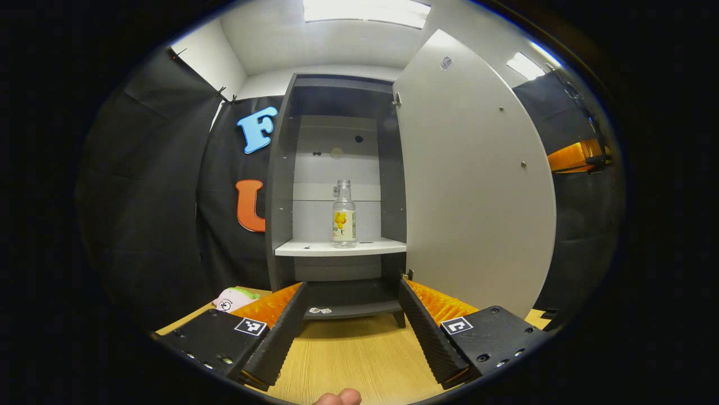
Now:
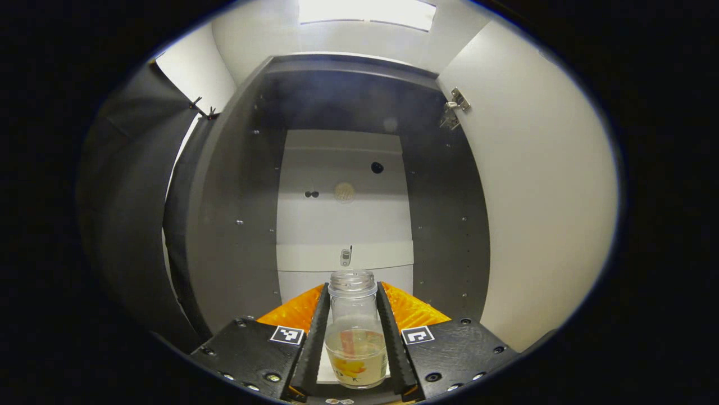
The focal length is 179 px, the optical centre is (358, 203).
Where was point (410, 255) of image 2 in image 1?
[378, 194]
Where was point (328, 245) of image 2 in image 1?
[326, 184]
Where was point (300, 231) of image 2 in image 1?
[310, 175]
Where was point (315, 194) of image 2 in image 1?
[319, 154]
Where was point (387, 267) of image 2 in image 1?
[364, 201]
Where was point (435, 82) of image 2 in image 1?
[391, 88]
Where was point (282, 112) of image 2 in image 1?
[300, 105]
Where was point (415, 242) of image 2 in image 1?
[381, 186]
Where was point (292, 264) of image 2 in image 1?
[302, 195]
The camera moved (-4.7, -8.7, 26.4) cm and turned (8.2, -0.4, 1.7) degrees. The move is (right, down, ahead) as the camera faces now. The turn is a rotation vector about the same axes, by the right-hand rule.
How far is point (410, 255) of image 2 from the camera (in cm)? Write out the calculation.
Match in image 1: (378, 194)
Lens distortion: too large to triangulate
Depth by eye: about 39.4 cm
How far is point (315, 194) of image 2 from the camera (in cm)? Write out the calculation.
Match in image 1: (319, 154)
Lens distortion: too large to triangulate
Depth by eye: about 39.3 cm
